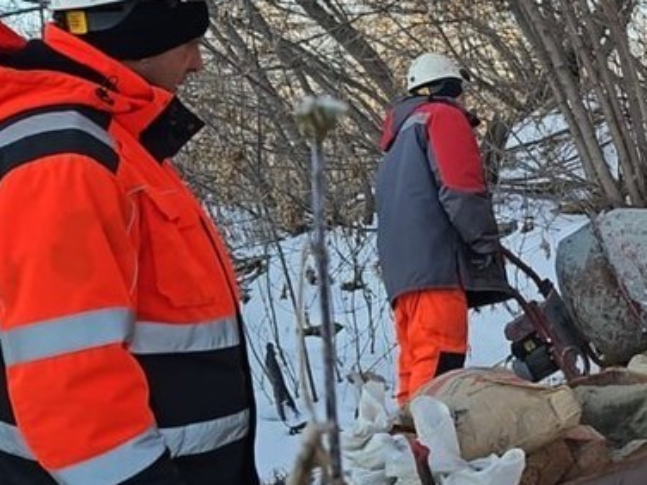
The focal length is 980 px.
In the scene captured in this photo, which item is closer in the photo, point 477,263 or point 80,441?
point 80,441

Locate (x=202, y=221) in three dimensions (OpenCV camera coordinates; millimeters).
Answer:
(-275, -51, 2302)

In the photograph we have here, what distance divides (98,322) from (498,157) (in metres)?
6.64

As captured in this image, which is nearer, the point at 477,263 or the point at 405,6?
the point at 477,263

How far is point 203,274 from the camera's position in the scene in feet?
7.30

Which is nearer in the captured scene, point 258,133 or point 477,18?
point 258,133

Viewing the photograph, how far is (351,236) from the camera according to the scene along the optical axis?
7964 millimetres

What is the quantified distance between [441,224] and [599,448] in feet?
4.93

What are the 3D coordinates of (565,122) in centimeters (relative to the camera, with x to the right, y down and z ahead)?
(203, -100, 806)

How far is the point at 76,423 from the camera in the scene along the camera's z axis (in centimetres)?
193

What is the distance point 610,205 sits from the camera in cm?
766

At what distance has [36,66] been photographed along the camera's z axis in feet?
6.93

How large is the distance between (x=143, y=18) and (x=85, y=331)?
79 centimetres

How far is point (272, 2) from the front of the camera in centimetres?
725

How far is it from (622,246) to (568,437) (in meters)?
1.99

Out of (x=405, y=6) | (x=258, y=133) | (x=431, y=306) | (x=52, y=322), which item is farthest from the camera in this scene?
(x=405, y=6)

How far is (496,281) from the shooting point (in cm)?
476

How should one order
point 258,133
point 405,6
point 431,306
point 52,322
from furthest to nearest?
1. point 405,6
2. point 258,133
3. point 431,306
4. point 52,322

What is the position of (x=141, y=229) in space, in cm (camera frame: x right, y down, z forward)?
(-38, -3, 213)

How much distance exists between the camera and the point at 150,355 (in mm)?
2152

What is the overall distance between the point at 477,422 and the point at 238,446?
44.1 inches

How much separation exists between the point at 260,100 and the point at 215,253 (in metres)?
4.55

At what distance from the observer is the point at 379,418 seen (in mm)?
3471
